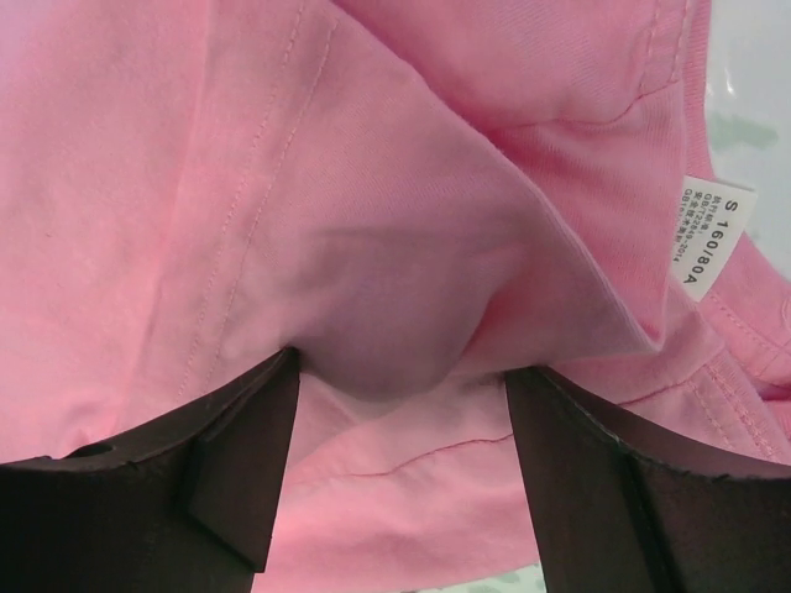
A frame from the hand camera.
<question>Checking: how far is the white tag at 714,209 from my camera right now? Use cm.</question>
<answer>11.8 cm.</answer>
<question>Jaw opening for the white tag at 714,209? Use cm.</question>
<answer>1.6 cm.</answer>
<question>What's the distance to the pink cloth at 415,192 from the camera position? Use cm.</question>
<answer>11.6 cm.</answer>
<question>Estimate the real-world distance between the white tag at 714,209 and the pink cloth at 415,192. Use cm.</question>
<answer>7.4 cm.</answer>
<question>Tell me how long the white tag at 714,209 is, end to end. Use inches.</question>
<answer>1.2 in.</answer>
